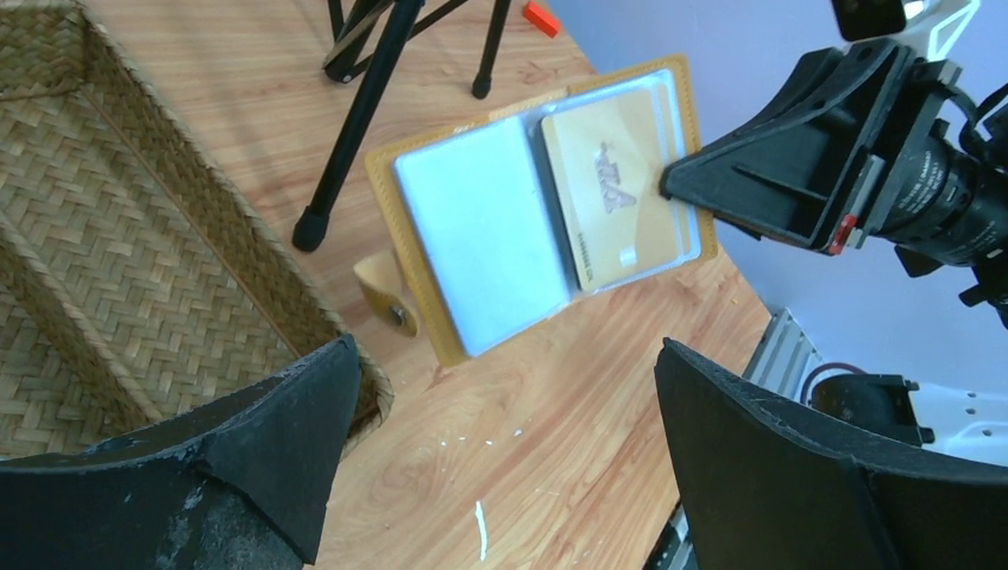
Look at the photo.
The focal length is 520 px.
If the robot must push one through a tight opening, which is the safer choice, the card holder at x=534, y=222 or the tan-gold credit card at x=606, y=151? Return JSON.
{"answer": "the tan-gold credit card"}
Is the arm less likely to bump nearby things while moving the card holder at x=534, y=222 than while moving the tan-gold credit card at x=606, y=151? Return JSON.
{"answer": "no"}
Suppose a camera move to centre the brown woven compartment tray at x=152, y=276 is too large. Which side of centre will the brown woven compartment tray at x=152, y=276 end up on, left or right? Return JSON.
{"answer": "right"}
